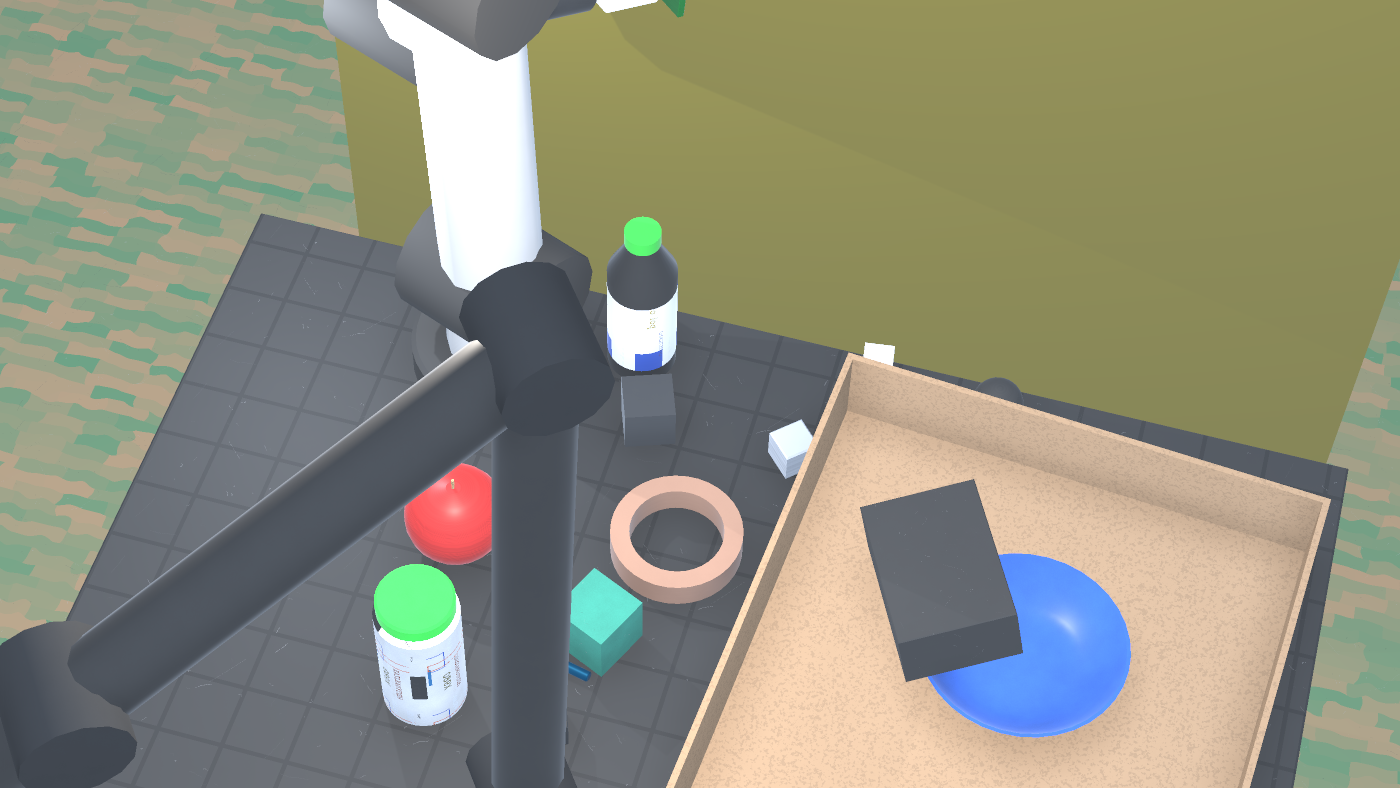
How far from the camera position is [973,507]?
2181 mm

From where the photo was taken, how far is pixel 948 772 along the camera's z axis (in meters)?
2.147

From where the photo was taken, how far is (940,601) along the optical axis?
6.978 ft

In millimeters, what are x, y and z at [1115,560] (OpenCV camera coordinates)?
(334, 134, 2262)

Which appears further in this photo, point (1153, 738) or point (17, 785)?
point (1153, 738)

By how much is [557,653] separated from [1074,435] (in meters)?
0.652

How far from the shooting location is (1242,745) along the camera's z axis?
85.29 inches

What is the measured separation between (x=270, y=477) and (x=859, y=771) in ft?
1.775

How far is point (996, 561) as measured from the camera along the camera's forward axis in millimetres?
2143

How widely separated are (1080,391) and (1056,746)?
60.9 cm

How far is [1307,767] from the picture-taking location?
2896 mm

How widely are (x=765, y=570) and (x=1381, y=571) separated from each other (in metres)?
1.108

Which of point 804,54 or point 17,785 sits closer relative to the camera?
point 17,785

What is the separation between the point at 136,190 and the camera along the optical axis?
330.9cm

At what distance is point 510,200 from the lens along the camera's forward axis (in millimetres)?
2139

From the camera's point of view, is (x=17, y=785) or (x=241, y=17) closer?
(x=17, y=785)

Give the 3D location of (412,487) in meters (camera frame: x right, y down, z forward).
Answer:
(-0.155, 0.050, 1.516)

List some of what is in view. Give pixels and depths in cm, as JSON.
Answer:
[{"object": "cube", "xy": [789, 447], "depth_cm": 228.7}, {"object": "bottle", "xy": [642, 302], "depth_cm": 227.1}]
